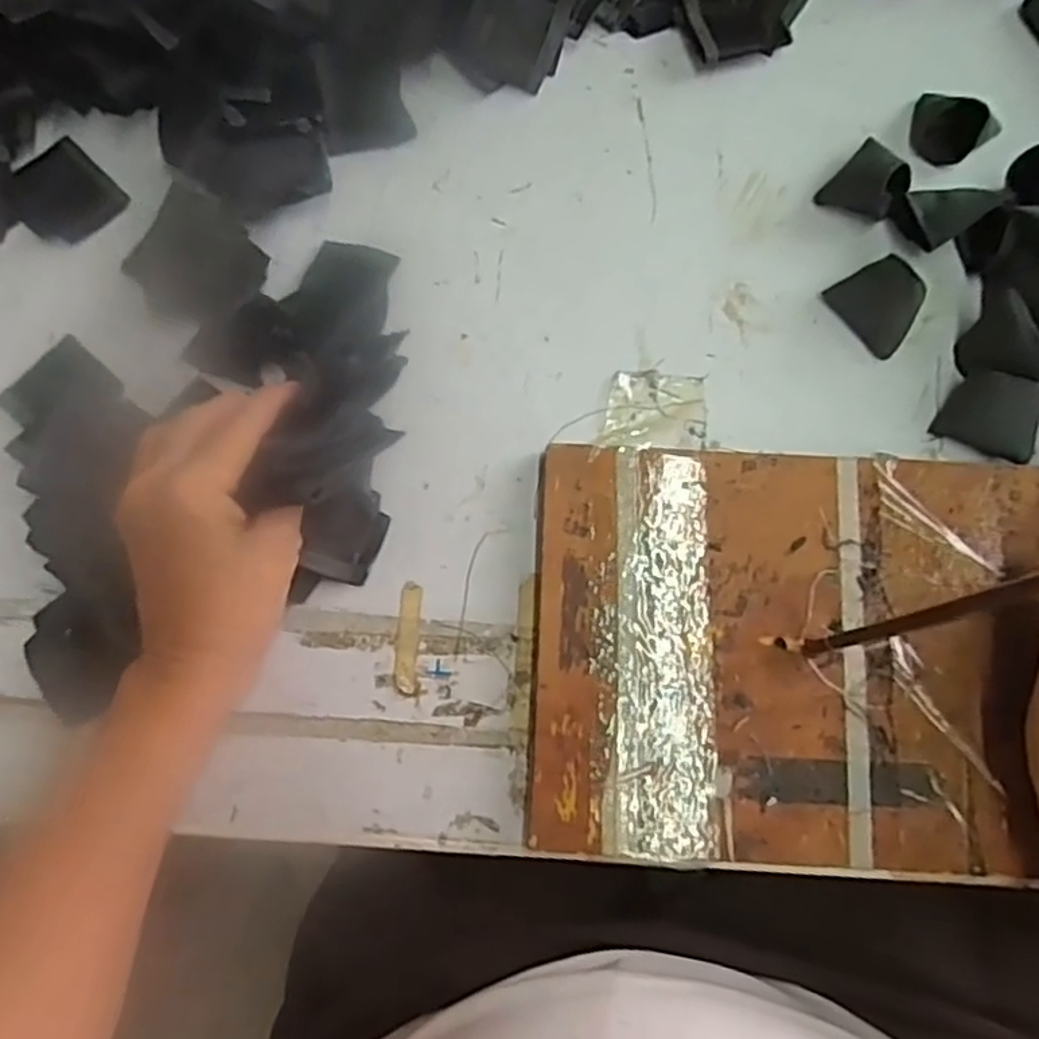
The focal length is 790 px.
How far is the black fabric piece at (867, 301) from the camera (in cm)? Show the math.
Opposite edges: (832, 284), (895, 352)
Real size ≈ 4.4 cm
Size in pixels = sqrt((895 - 832)^2 + (352 - 284)^2) = 93 px
Distance from the camera = focal length * real size / size in pixels = 790 * 4.4 / 93 = 37.4 cm
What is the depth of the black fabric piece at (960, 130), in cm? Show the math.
Opposite edges: (909, 130), (1000, 130)
Real size ≈ 4.5 cm
Size in pixels = 1000 - 909 = 91 px
Distance from the camera = focal length * real size / size in pixels = 790 * 4.5 / 91 = 39.1 cm
